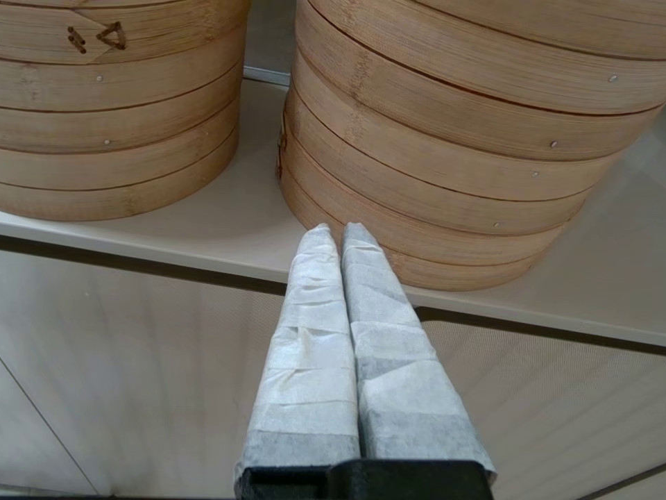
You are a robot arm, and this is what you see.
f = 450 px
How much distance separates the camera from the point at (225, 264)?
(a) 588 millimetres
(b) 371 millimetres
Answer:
(b) 371 millimetres
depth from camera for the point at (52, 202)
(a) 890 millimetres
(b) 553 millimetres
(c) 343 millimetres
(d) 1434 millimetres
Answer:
(c) 343 millimetres
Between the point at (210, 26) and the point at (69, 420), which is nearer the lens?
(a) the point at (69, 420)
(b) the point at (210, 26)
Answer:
(b) the point at (210, 26)
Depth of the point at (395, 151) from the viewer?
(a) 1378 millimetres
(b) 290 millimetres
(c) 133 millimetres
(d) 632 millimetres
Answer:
(b) 290 millimetres
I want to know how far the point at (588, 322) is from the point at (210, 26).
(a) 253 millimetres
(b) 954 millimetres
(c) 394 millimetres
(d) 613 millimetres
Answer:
(c) 394 millimetres
